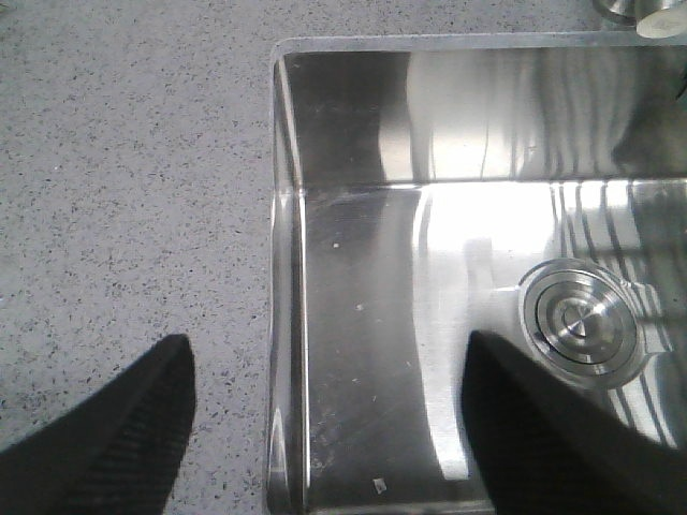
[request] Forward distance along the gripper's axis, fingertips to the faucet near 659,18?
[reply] Estimated 30.2 cm.
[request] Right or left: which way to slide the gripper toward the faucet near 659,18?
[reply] Pretty sure it's right.
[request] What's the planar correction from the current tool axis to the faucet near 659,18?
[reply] Move 23.6 cm to the right and 7.6 cm up.
